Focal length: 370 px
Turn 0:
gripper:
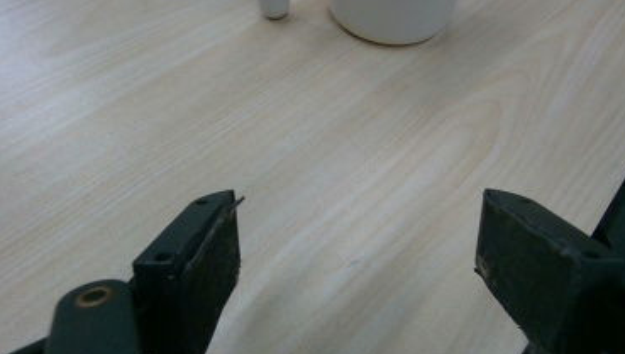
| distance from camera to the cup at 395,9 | 0.180 m |
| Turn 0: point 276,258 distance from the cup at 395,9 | 0.132 m |
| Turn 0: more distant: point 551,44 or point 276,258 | point 551,44 |
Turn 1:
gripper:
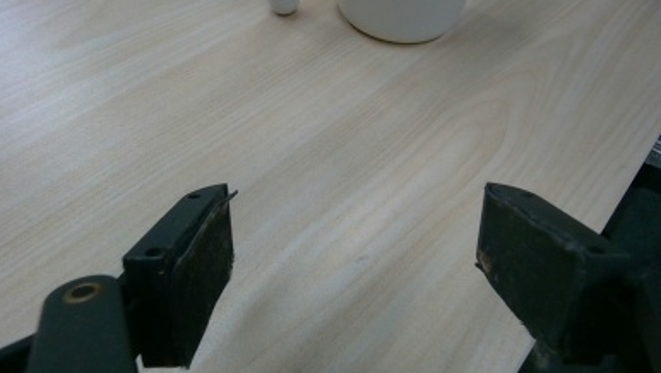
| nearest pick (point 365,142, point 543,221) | point 543,221 |
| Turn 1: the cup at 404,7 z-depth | 0.182 m |
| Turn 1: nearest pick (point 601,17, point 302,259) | point 302,259 |
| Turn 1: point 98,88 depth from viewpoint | 0.174 m |
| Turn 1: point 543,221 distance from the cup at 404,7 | 0.146 m |
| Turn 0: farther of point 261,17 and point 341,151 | point 261,17 |
